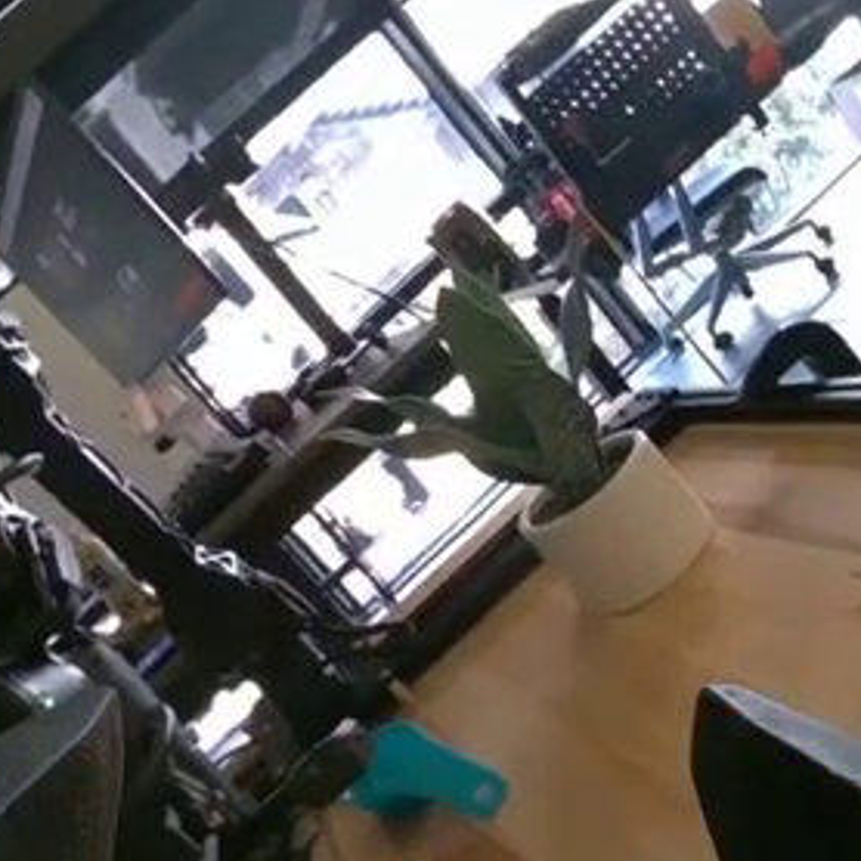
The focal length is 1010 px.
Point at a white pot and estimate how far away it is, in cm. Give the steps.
Location: (624, 543)
Endpoints: (560, 572), (680, 480)
Size in pixels = sqrt((680 - 560)^2 + (572 - 480)^2) = 151 px
Actual size: about 9.2 cm
Distance from the camera = focal length * actual size / size in pixels = 1010 * 9.2 / 151 = 61.5 cm
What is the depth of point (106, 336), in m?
1.504
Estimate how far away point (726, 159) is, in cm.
357.7
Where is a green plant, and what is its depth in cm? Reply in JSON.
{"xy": [528, 432], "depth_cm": 59.6}
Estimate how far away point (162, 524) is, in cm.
72.7
